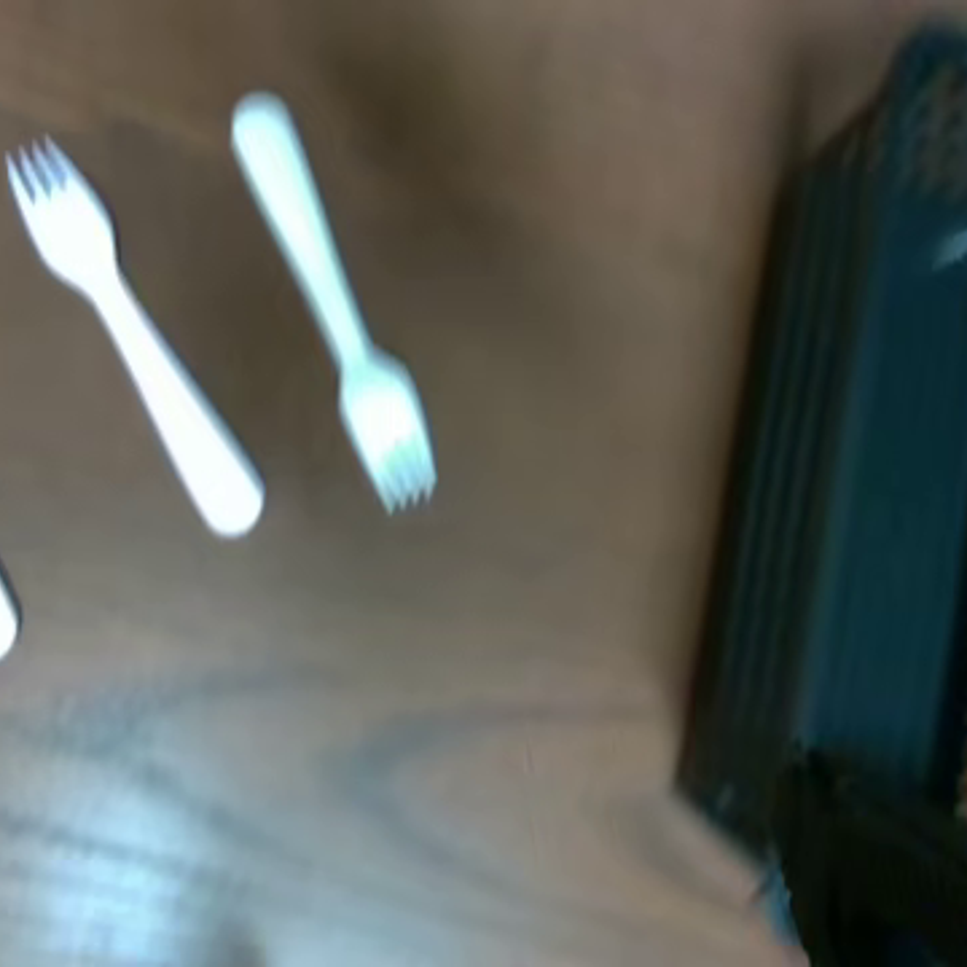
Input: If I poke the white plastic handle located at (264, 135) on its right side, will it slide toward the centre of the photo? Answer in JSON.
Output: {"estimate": "no"}
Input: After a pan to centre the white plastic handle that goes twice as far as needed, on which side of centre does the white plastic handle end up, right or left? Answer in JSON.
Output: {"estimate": "right"}
